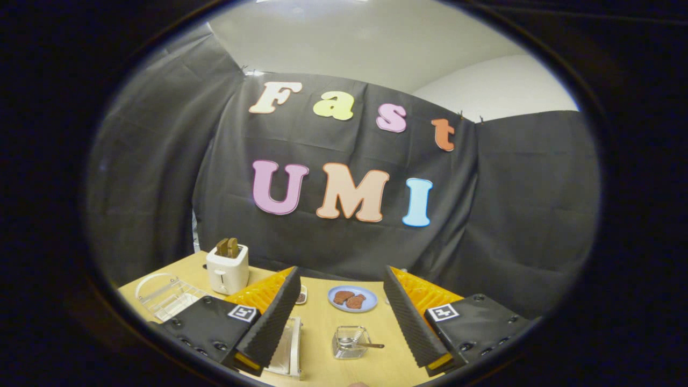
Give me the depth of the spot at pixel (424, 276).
88.9 centimeters
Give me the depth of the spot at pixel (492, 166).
83.1 centimeters
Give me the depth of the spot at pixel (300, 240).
85.1 centimeters
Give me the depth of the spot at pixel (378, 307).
56.4 centimeters
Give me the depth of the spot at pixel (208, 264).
41.0 centimeters
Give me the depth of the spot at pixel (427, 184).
90.8 centimeters
